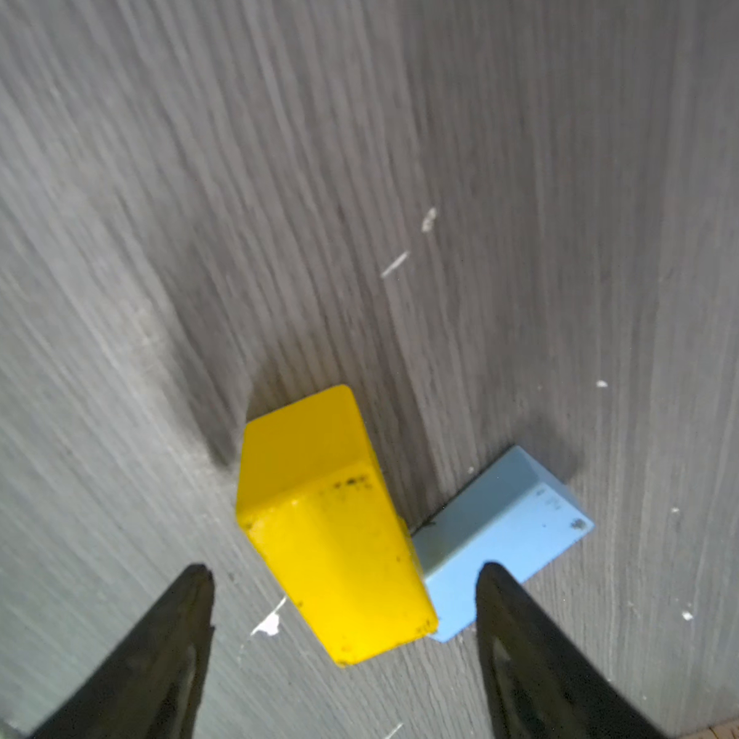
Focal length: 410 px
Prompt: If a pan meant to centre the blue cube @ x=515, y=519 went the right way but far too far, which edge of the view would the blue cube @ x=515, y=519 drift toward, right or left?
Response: left

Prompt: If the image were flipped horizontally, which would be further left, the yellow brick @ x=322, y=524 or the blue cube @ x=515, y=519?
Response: the blue cube

